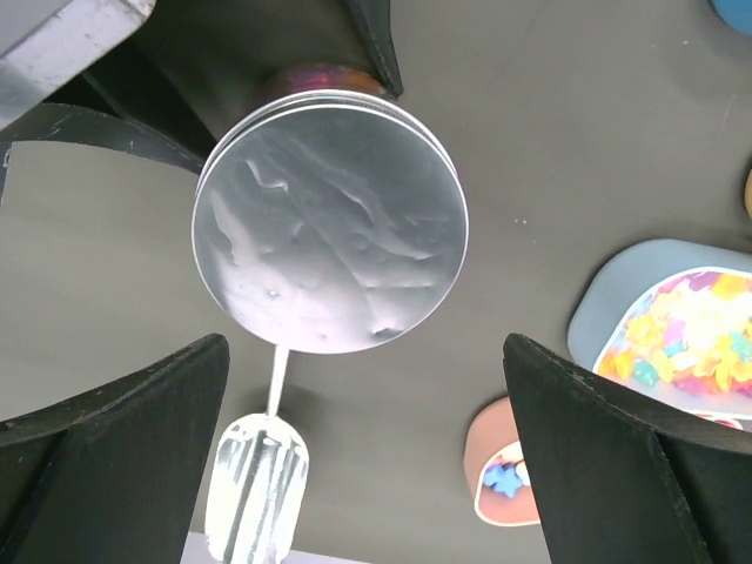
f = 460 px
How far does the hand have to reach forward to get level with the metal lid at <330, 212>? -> 2.0 cm
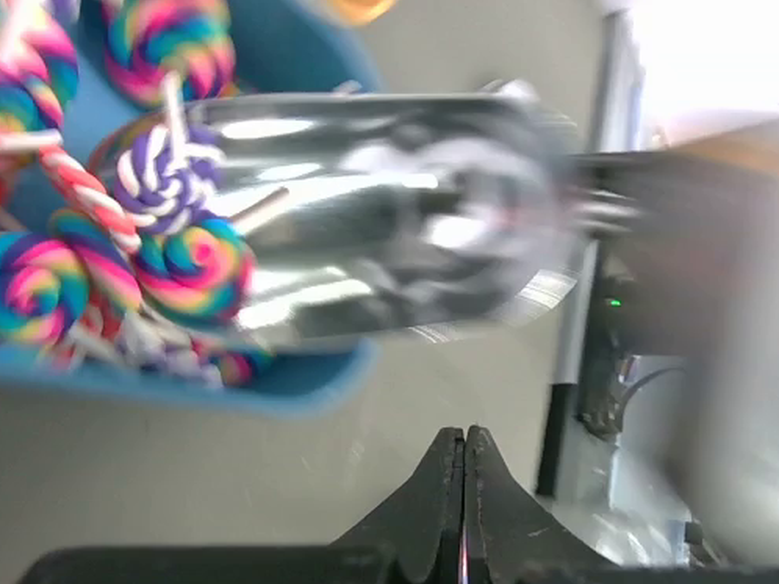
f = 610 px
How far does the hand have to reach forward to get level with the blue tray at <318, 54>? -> 9.8 cm
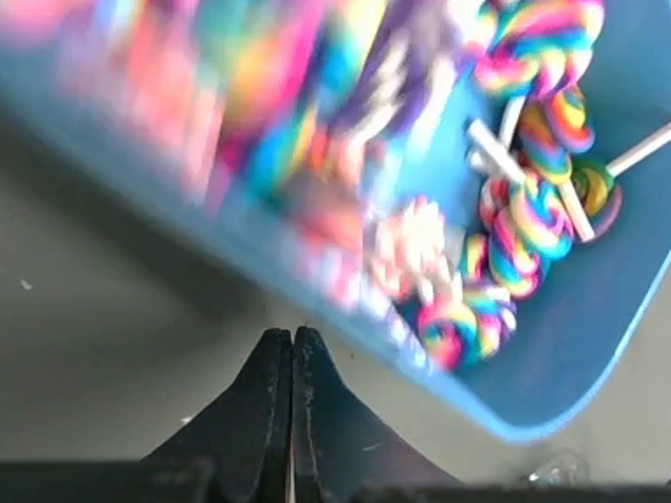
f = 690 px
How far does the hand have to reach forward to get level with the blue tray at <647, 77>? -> 6.8 cm
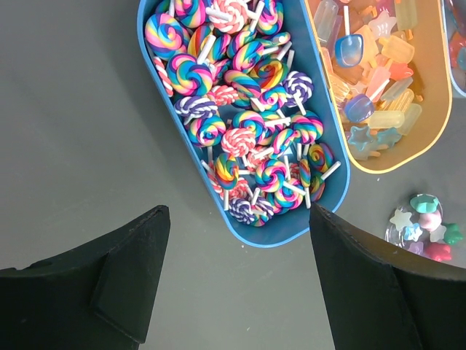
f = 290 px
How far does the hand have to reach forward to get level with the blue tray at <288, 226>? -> 3.3 cm
